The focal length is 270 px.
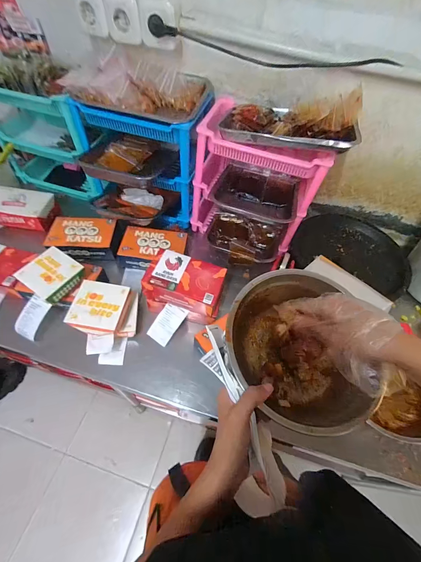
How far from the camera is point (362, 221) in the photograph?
0.86 m

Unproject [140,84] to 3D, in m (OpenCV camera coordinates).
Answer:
(-0.168, -0.467, 0.634)

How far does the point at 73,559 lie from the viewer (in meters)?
1.07

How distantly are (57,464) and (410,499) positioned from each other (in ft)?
4.19

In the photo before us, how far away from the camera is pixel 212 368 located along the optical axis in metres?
0.33

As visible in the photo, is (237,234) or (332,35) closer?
(332,35)

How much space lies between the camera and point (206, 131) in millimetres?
596

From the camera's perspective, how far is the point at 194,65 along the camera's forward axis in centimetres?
65.7

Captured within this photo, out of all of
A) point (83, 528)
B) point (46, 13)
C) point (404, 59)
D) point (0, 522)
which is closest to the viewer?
point (404, 59)

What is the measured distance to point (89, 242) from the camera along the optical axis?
0.73 m

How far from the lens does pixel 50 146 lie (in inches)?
32.09

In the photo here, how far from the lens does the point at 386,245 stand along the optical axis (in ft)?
2.65

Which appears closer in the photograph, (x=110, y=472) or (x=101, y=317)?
(x=101, y=317)

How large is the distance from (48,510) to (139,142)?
4.730ft

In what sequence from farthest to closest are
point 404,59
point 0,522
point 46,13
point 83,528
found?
point 0,522, point 83,528, point 46,13, point 404,59

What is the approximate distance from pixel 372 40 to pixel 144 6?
0.48 meters

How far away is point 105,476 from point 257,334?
120.6 centimetres

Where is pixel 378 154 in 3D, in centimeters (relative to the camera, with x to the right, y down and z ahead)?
(44.5, -33.4, 70.3)

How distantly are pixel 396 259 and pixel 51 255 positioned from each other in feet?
3.04

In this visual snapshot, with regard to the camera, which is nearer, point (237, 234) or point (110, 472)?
point (237, 234)

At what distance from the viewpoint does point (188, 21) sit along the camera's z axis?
1.942 ft

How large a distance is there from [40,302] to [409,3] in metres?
0.95

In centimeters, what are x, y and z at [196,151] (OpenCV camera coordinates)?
(-3.4, -31.4, 64.9)
